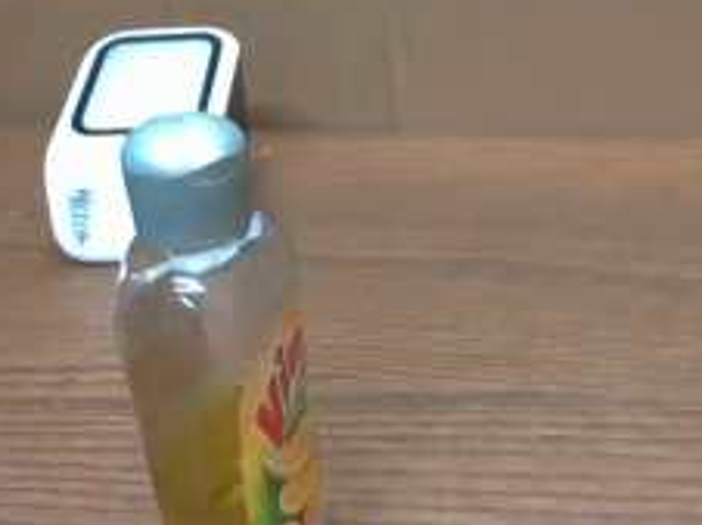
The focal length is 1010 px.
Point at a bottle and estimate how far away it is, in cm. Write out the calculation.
Location: (206, 302)
Opposite edges: (134, 409), (306, 381)
Span in pixels = sqrt((306 - 134)**2 + (409 - 381)**2) = 174 px
Physical span ~ 4.5 cm
Depth = focal length * physical span / span in pixels = 1010 * 4.5 / 174 = 26.1 cm
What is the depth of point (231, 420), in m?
0.26
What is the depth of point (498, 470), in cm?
36.6
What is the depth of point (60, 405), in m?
0.42
